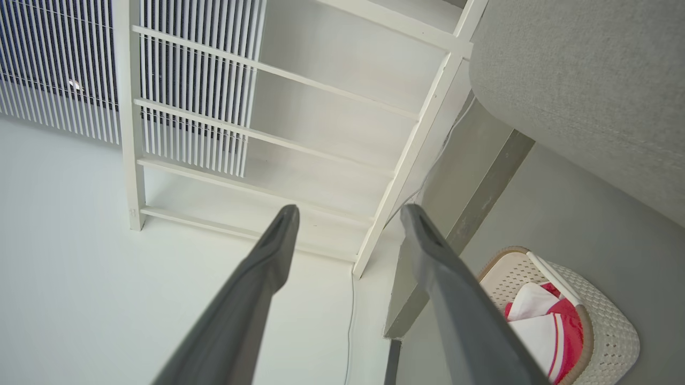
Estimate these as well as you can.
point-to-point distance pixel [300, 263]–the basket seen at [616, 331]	88.4 cm
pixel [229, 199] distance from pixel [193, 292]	36.5 cm
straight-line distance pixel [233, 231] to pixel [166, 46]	63.8 cm
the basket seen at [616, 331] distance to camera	33.2 cm
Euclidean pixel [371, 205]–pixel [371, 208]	1.4 cm
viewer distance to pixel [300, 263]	102.7 cm
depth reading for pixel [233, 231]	100.2 cm
